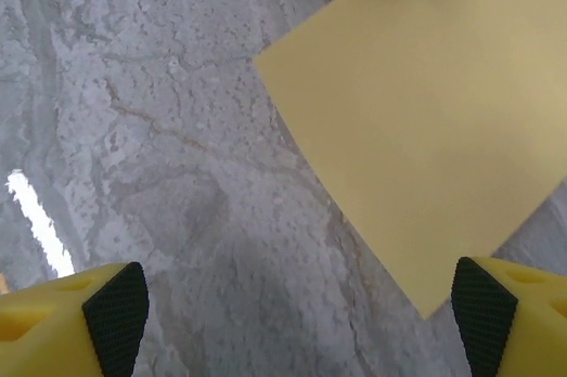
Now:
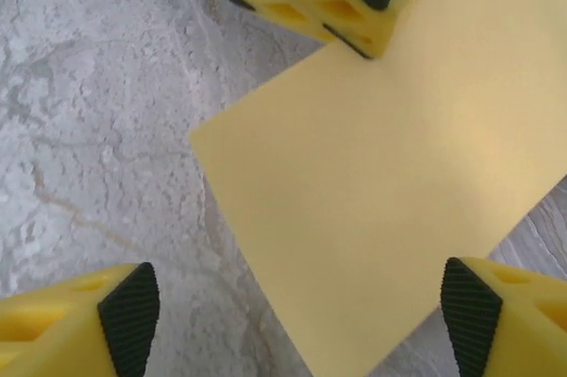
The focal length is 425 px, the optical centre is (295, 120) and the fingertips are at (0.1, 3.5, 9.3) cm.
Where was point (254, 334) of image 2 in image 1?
[337, 225]
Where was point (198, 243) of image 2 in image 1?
[273, 143]
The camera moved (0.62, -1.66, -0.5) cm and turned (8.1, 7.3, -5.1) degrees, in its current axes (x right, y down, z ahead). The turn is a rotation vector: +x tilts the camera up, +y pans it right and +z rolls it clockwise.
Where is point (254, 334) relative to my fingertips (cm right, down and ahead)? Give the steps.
In image 1: (337, 225)
Lens distortion: small
Corrected for the turn = (337, 225) rotated by (-8.1, -7.3, 5.1) degrees = (271, 292)
Shift in y = 292 - 334 = -42 px
Pixels from centre = 292 - 120 = 172 px
Depth = (focal length · move down - pixels from centre · move ahead) / shift = (425 · (-1.66) - 172 · (-0.5)) / (-42) = (-705.5 - (-86)) / (-42) = -619.5 / (-42) = 14.8 cm
Right of the camera = (x - centre x) · depth / focal length = (254 - 295) · 14.8 / 425 = -1.4 cm
Down from the camera = (y - centre y) · depth / focal length = (334 - 120) · 14.8 / 425 = 7.5 cm
Offset = (right, down, depth) - fingertips = (-1.4, 7.5, 14.8) - (0.1, 3.5, 9.3) = (-1.5, 4.0, 5.5) cm
Between the fingers? no
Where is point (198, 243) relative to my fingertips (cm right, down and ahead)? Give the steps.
In image 1: (273, 143)
Lens distortion: small
Corrected for the turn = (273, 143) rotated by (-8.1, -7.3, 5.1) degrees = (212, 200)
Shift in y = 200 - 243 = -43 px
Pixels from centre = 200 - 120 = 80 px
Depth = (focal length · move down - pixels from centre · move ahead) / shift = (425 · (-1.66) - 80 · (-0.5)) / (-43) = (-705.5 - (-40)) / (-43) = -665.5 / (-43) = 15.5 cm
Right of the camera = (x - centre x) · depth / focal length = (198 - 295) · 15.5 / 425 = -3.5 cm
Down from the camera = (y - centre y) · depth / focal length = (243 - 120) · 15.5 / 425 = 4.5 cm
Offset = (right, down, depth) - fingertips = (-3.5, 4.5, 15.5) - (0.1, 3.5, 9.3) = (-3.6, 1.0, 6.2) cm
Between the fingers? no
